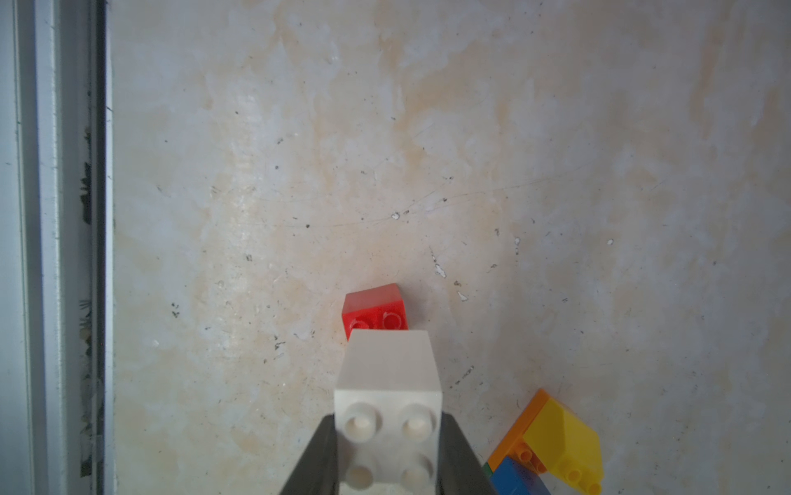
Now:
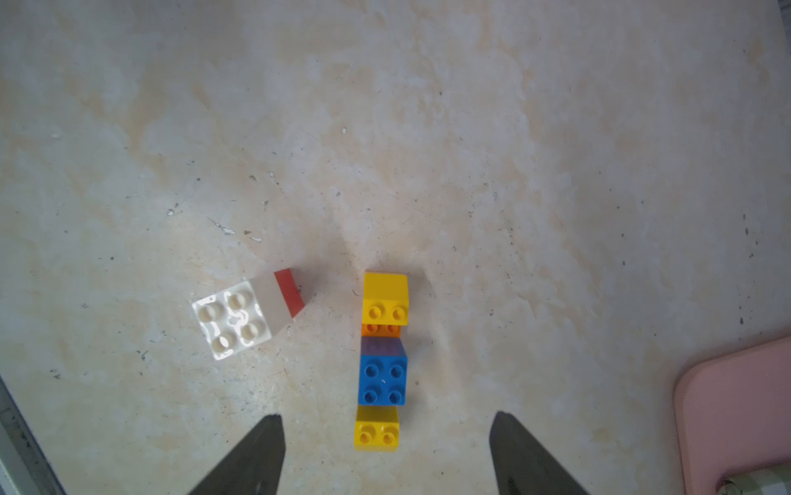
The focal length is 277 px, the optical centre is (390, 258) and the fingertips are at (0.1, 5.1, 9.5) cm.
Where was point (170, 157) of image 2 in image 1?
[431, 158]
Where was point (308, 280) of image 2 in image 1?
[482, 364]
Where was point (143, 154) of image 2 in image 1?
[407, 138]
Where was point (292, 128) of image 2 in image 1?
[565, 208]
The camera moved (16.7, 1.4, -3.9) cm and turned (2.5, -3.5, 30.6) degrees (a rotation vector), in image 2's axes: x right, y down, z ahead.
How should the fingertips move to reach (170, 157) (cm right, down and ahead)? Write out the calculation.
Match in image 1: (431, 158)
Lens distortion: small
Corrected for the turn = (431, 158) rotated by (-2.5, 3.5, -30.6) degrees = (394, 159)
Shift in x = 394 - 170 = 224 px
Pixels from centre = 394 - 390 = 4 px
Depth = (focal length * move right - pixels from centre * move ahead) / shift = (277 * 16.7 - 4 * (-3.9)) / 224 = (4625.9 - (-15.6)) / 224 = 4641.5 / 224 = 20.7 cm
Right of the camera ≈ -16.4 cm
Down from the camera ≈ -7.1 cm
From the fingertips = (right, down, depth) - fingertips = (-16.4, -7.1, 20.7) - (0.1, 5.1, 9.5) = (-16.5, -12.2, 11.2) cm
Would the fingertips close on that exact spot? no
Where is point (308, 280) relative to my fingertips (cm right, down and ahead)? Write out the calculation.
Match in image 1: (482, 364)
Lens distortion: small
Corrected for the turn = (482, 364) rotated by (-2.5, 3.5, -30.6) degrees = (548, 311)
Shift in x = 548 - 308 = 240 px
Pixels from centre = 548 - 390 = 158 px
Depth = (focal length * move right - pixels from centre * move ahead) / shift = (277 * 16.7 - 158 * (-3.9)) / 240 = (4625.9 - (-616.2)) / 240 = 5242.1 / 240 = 21.8 cm
Right of the camera = (x - centre x) * depth / focal length = (308 - 390) * 21.8 / 277 = -6.5 cm
Down from the camera = (y - centre y) * depth / focal length = (280 - 258) * 21.8 / 277 = 1.7 cm
From the fingertips = (right, down, depth) - fingertips = (-6.5, 1.7, 21.8) - (0.1, 5.1, 9.5) = (-6.6, -3.4, 12.3) cm
Would the fingertips close on that exact spot? no
